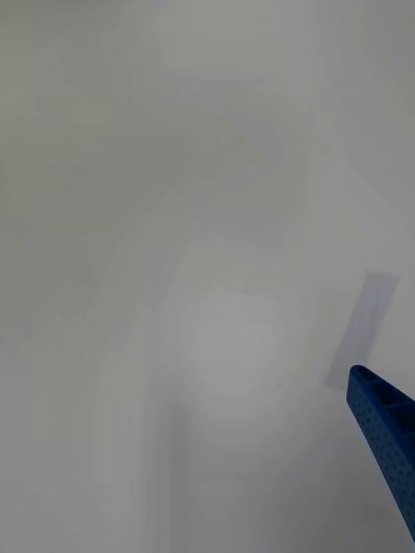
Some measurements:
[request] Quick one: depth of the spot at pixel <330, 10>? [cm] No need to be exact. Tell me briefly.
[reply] 40 cm.
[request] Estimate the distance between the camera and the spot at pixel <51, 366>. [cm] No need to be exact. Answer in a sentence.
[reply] The depth is 36 cm.
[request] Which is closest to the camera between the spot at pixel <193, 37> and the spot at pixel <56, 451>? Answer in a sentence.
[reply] The closer one is the spot at pixel <56, 451>.
